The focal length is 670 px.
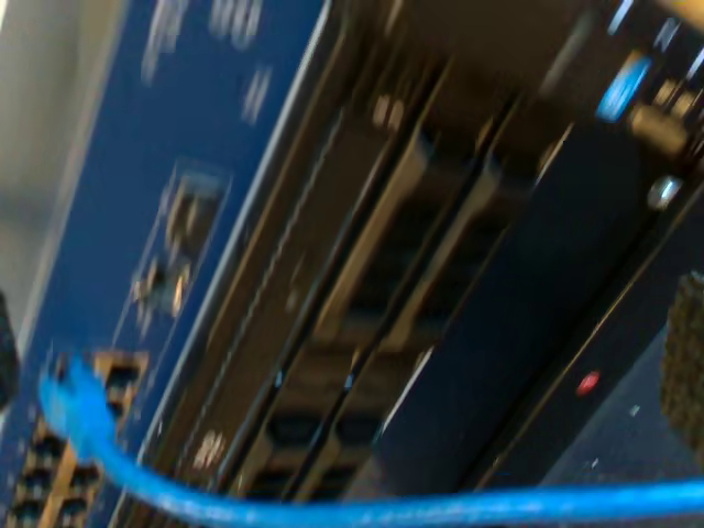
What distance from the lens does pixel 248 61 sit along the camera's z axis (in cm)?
16.9

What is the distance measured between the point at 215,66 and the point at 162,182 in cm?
3.3

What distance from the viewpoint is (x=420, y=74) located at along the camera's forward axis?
175 millimetres

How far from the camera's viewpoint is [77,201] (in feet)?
0.561

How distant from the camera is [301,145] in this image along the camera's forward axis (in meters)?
0.179

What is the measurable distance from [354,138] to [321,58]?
2.2 centimetres

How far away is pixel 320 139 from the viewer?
0.179m

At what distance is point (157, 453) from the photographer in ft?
0.751

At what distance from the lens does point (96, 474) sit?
0.225m

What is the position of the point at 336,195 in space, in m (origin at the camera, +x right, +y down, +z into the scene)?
(-0.007, -0.019, 0.190)

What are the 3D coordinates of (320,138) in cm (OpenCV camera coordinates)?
(-1.1, -3.3, 17.8)

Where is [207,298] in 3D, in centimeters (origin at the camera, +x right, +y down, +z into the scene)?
(-4.6, 1.1, 20.1)

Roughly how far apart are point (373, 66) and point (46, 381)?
0.129m

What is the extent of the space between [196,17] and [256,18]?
1.5 centimetres

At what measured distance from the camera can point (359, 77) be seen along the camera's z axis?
17.1 centimetres

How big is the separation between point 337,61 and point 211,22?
3.1cm

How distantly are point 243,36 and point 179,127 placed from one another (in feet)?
0.091

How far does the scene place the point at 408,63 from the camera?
0.172 meters
